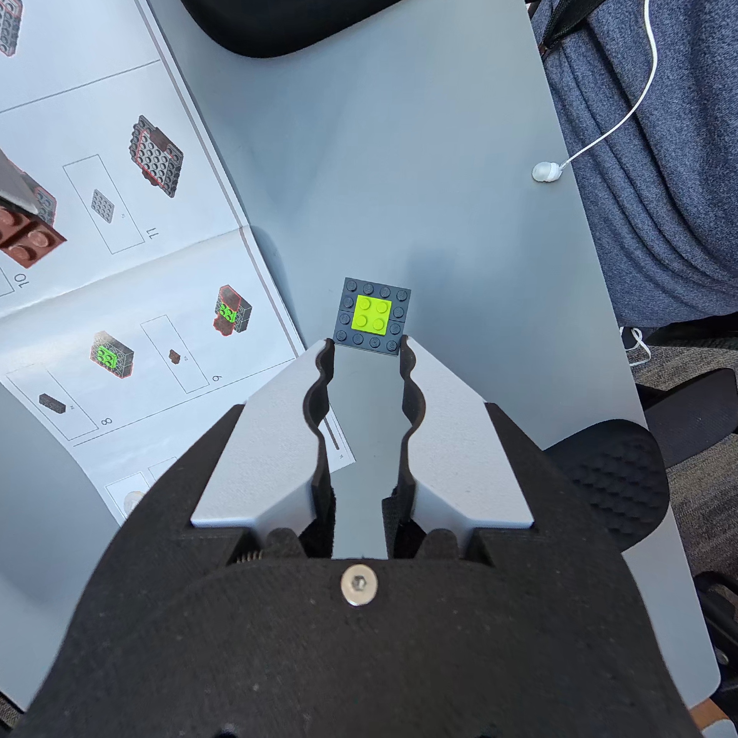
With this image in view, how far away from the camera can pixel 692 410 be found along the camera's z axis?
15.66 inches

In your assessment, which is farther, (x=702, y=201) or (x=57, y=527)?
(x=57, y=527)

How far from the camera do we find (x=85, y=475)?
22.1 cm

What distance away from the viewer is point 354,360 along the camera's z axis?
239 millimetres

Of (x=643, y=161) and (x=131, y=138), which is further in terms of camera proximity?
(x=643, y=161)

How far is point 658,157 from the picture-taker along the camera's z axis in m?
0.203

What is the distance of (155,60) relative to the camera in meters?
0.186

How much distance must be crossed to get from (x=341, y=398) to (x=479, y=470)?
17.6 cm

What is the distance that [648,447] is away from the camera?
0.274 m

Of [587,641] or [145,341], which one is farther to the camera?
[145,341]

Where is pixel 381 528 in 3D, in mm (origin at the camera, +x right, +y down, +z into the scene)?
(10, 138, 268)

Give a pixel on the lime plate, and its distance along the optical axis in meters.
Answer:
[371,314], 0.144 meters

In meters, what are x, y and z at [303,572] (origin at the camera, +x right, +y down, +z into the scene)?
(-0.011, 0.034, 0.052)

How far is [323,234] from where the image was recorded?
220mm

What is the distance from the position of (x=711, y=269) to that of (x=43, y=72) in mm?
450

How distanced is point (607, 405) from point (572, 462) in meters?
0.065

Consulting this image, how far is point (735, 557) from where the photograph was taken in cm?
137.0

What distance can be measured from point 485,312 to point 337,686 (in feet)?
0.809
